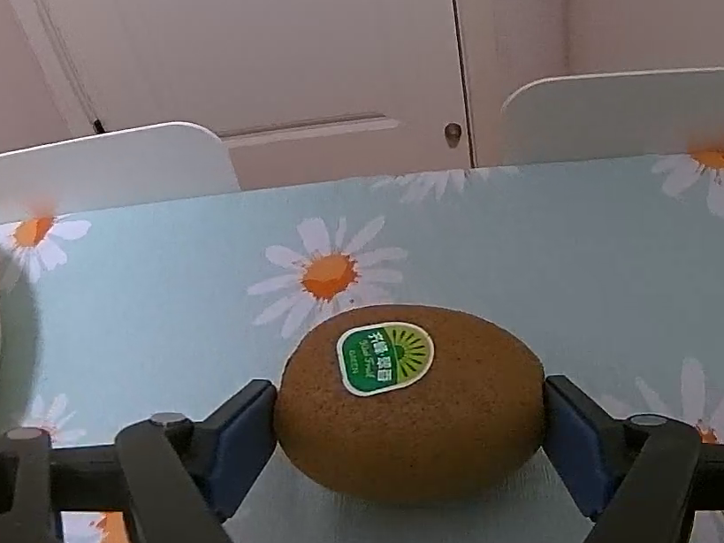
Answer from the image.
Of the two objects, the brown kiwi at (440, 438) and the green sticker, the one with the shorter real length is the green sticker.
To get to the spot where the green sticker at (381, 357) is, the brown kiwi at (440, 438) should go, by the camera's axes, 12 mm left, 15 mm up and 9 mm forward.
